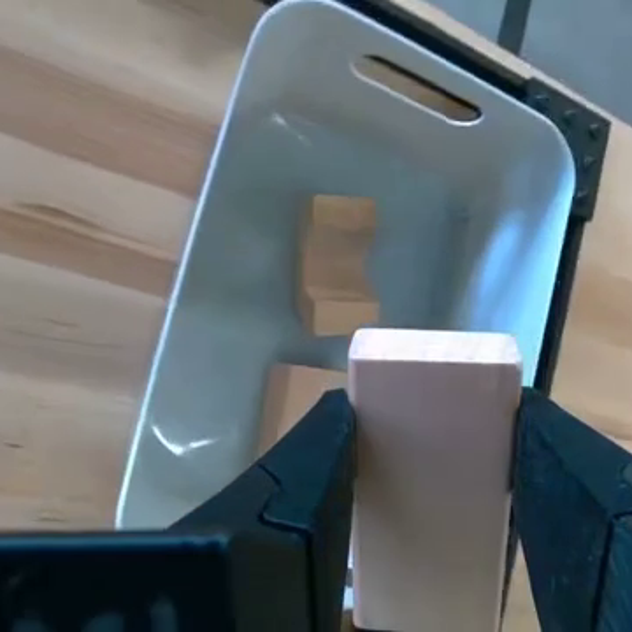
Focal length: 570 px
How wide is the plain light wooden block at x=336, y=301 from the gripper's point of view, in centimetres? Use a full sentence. The true width of the plain light wooden block at x=336, y=301 is 2.9 centimetres.
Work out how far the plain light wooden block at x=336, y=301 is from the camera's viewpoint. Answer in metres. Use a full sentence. The z-distance from the camera to the plain light wooden block at x=336, y=301 is 0.248 metres.
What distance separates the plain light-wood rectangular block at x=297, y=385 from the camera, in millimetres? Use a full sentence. In this image, the depth of the plain light-wood rectangular block at x=297, y=385 is roughly 243 millimetres.
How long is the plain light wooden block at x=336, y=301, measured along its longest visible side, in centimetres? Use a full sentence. The estimate for the length of the plain light wooden block at x=336, y=301 is 5.9 centimetres.
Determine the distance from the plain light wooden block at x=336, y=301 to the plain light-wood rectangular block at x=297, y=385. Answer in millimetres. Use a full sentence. The plain light-wood rectangular block at x=297, y=385 lies at a distance from the plain light wooden block at x=336, y=301 of about 40 millimetres.
